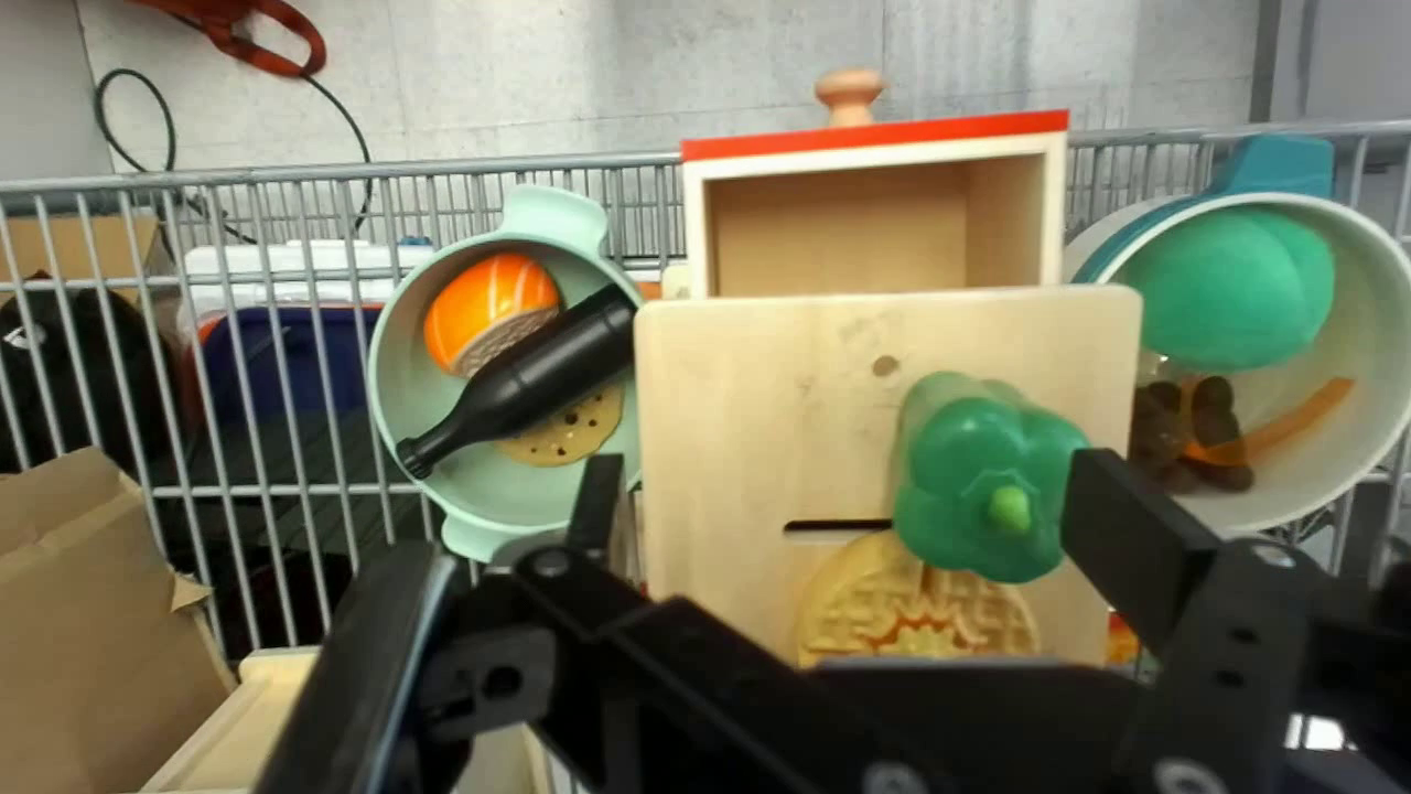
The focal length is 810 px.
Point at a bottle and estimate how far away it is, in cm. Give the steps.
Location: (530, 369)
Endpoints: (498, 354), (540, 421)
Size in the image = √((540 - 498)² + (421 - 354)²) = 79 px
Actual size ≈ 3.1 cm
Distance from the camera = focal length · actual size / size in the image = 810 · 3.1 / 79 = 31.8 cm
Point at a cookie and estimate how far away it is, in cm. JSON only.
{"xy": [569, 429], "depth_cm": 35.1}
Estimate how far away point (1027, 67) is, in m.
0.979
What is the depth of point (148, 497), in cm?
39.8
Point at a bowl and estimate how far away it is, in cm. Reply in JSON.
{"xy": [410, 352], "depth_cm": 33.0}
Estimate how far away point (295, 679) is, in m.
0.407
